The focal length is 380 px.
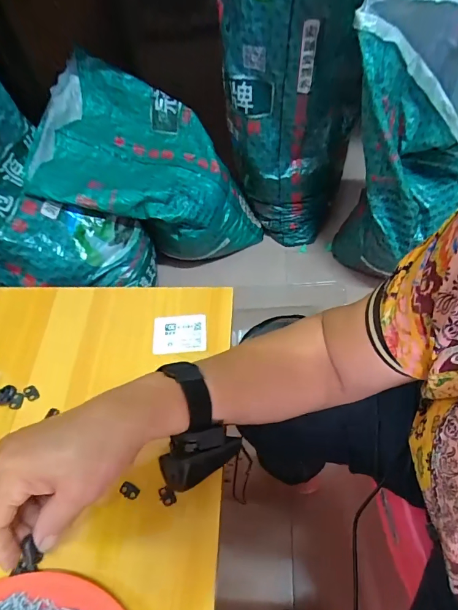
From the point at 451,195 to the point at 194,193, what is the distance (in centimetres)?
59.9

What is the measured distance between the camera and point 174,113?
3.562 ft

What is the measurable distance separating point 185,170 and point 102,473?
891 millimetres

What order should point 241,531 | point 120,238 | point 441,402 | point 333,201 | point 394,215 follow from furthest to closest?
point 333,201, point 120,238, point 394,215, point 241,531, point 441,402

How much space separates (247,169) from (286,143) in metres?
0.131

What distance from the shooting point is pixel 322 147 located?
1.063 m

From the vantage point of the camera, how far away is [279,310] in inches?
41.69

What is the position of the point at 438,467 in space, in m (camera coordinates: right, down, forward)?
(0.156, 0.122, 0.248)

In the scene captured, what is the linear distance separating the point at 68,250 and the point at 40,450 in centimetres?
76.6

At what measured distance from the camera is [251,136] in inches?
40.89

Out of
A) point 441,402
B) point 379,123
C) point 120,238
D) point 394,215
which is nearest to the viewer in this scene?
point 441,402

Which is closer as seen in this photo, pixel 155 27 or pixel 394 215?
pixel 394 215

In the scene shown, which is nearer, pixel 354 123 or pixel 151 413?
pixel 151 413

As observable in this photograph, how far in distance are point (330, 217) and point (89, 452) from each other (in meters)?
1.117

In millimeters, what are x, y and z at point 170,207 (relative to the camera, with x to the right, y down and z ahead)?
(-133, -211, 987)

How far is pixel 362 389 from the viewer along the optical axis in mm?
349

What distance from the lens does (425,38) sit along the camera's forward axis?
0.817 metres

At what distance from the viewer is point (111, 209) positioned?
0.967 metres

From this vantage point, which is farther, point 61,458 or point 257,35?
point 257,35

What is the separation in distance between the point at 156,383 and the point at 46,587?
0.616 feet

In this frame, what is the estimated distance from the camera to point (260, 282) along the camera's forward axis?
1237 millimetres

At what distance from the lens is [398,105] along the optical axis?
33.82 inches

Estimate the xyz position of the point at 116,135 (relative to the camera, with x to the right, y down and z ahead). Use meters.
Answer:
(-0.274, -0.401, 1.099)
